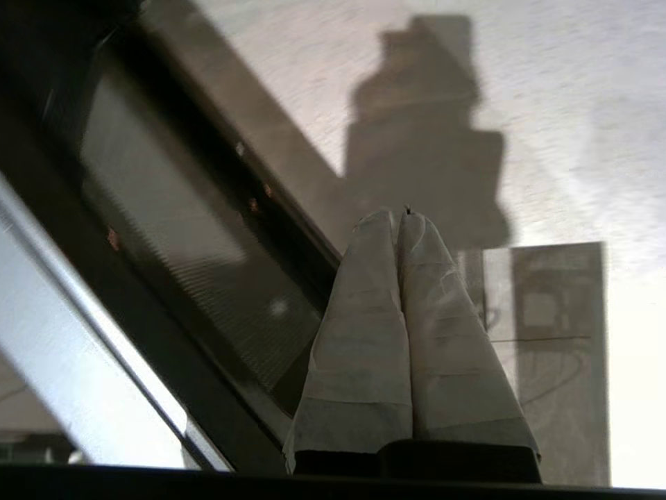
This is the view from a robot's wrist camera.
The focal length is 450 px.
Operator: The spot at pixel (607, 178) is how far from the spot at pixel (451, 132)? (Unit: cm) Return JSON.
Robot: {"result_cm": 12.6}
Operator: The spot at pixel (241, 78) is how far from the spot at pixel (338, 222)? (Unit: cm) Return JSON.
Robot: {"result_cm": 14.8}
Operator: The spot at pixel (449, 207) is how far from the spot at pixel (470, 59)? (Unit: cm) Return JSON.
Robot: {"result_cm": 11.8}
Operator: Depth of the spot at pixel (449, 207) from the viewer? (Unit: cm) Return JSON.
Robot: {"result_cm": 36.5}
